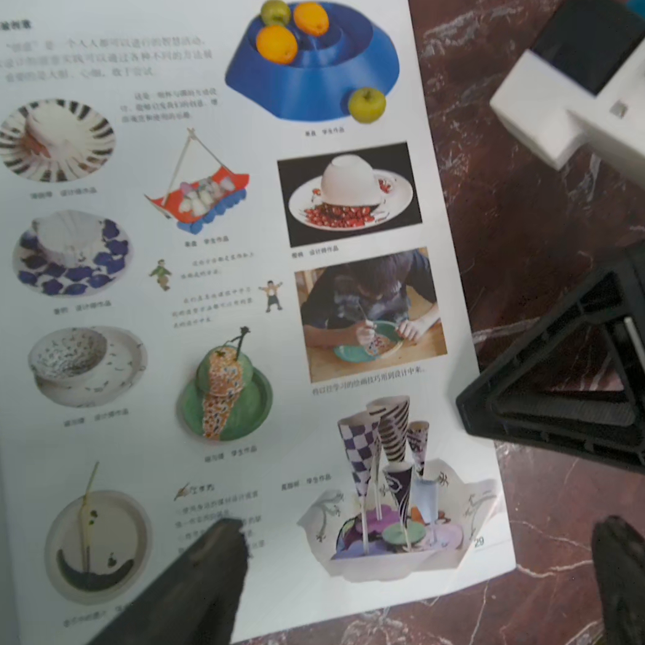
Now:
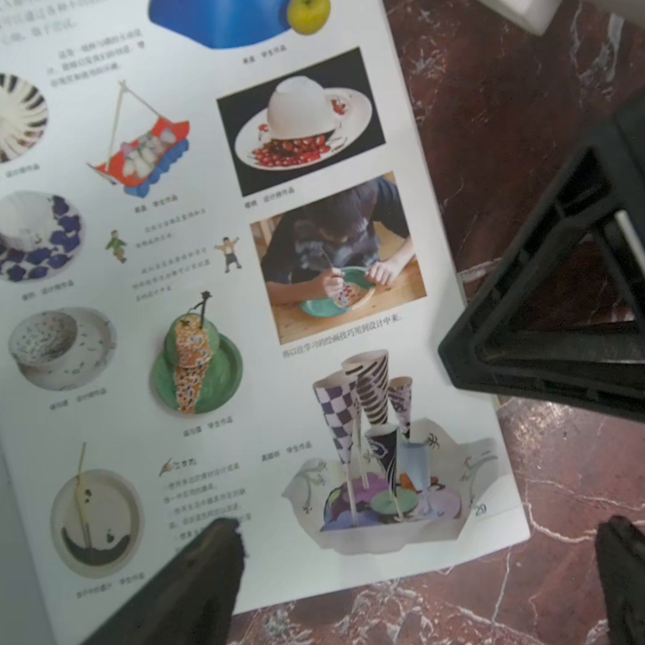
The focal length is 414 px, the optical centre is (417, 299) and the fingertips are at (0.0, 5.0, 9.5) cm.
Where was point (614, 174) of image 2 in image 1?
[626, 292]
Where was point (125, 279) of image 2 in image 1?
[165, 306]
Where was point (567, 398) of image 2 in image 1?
[566, 448]
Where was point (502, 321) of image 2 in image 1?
[512, 383]
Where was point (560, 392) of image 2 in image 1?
[560, 443]
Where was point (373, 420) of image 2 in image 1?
[391, 458]
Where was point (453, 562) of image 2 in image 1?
[439, 593]
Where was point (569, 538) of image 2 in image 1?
[536, 574]
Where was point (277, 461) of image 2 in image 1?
[296, 491]
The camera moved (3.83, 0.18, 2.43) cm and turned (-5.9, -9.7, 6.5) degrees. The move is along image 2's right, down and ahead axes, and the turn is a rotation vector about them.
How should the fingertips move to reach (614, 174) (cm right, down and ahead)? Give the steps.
Same point in image 1: (626, 292)
Lens distortion: small
Corrected for the turn = (626, 292) rotated by (5.9, 9.7, -6.5) degrees = (721, 215)
Disparity in x = 721 - 614 = 107 px
Pixels from centre = 721 - 417 = 304 px
Depth = (focal length * move right - pixels from centre * move ahead) / disparity = (414 * 3.83 - 304 * 2.43) / 107 = (1585.62 - 738.72) / 107 = 846.9 / 107 = 7.9 cm
Right of the camera ≈ 3.8 cm
Down from the camera ≈ -2.2 cm
From the fingertips = (right, down, depth) - fingertips = (3.8, -2.2, 7.9) - (0.0, 5.0, 9.5) = (3.8, -7.2, -1.6) cm
Between the fingers? no
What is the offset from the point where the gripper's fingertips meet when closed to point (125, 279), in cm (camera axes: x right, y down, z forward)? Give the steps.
Same point in image 1: (165, 306)
Lens distortion: small
Corrected for the turn = (165, 306) rotated by (5.9, 9.7, -6.5) degrees = (253, 287)
Disparity in x = 253 - 125 = 128 px
Pixels from centre = 253 - 417 = -164 px
Depth = (focal length * move right - pixels from centre * move ahead) / disparity = (414 * 3.83 - (-164) * 2.43) / 128 = (1585.62 - (-398.52)) / 128 = 1984.14 / 128 = 15.5 cm
Right of the camera = (x - centre x) * depth / focal length = (125 - 417) * 15.5 / 414 = -10.9 cm
Down from the camera = (y - centre y) * depth / focal length = (279 - 299) * 15.5 / 414 = -0.7 cm
From the fingertips = (right, down, depth) - fingertips = (-10.9, -0.7, 15.5) - (0.0, 5.0, 9.5) = (-10.9, -5.7, 6.0) cm
Between the fingers? no
